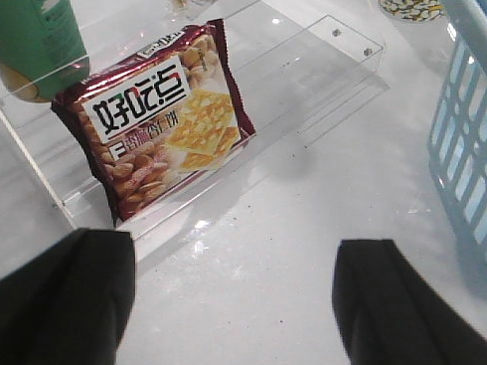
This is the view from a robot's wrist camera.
Query: Tell me the width of the cracker packet seen at (155, 121) in the real world.
Result: 13.5 cm
